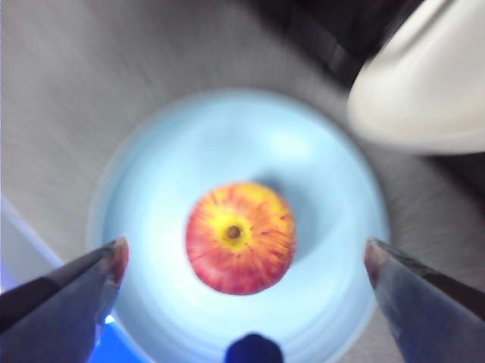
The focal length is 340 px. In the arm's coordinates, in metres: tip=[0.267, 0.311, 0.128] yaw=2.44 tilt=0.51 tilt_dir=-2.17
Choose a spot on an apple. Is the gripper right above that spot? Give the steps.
Apple: pixel (239, 241)
Where the gripper would land: (256, 237)
Gap right in the image ~ -0.008 m
Gap up in the image ~ 0.000 m
Image right, in the arm's axes = (cos(yaw), sin(yaw)) = (cos(2.44), sin(2.44)) = (-0.764, 0.645)
Image up, in the arm's axes = (-sin(yaw), cos(yaw)) = (-0.645, -0.764)
Move = gap right * image right + gap up * image up = -0.008 * (-0.764, 0.645) + 0.000 * (-0.645, -0.764) = (0.006, -0.005) m
Target = tip + move = (0.267, 0.311) + (0.006, -0.005) = (0.273, 0.306) m
Length of the move = sqrt(0.006**2 + (-0.005)**2) = 0.008 m
Lined up (within 0.02 m)? 0.008 < 0.02, so yes
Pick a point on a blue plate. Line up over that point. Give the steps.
Blue plate: pixel (208, 141)
Where the gripper would land: (256, 237)
Gap right in the image ~ -0.036 m
Gap up in the image ~ 0.070 m
Image right, in the arm's axes = (cos(yaw), sin(yaw)) = (cos(2.44), sin(2.44)) = (-0.764, 0.645)
Image up, in the arm's axes = (-sin(yaw), cos(yaw)) = (-0.645, -0.764)
Move = gap right * image right + gap up * image up = -0.036 * (-0.764, 0.645) + 0.070 * (-0.645, -0.764) = (-0.018, -0.077) m
Target = tip + move = (0.267, 0.311) + (-0.018, -0.077) = (0.249, 0.234) m
Length of the move = sqrt((-0.018)**2 + (-0.077)**2) = 0.079 m
Lined up before the move (within 0.02 m)? 0.079 >= 0.02, so no
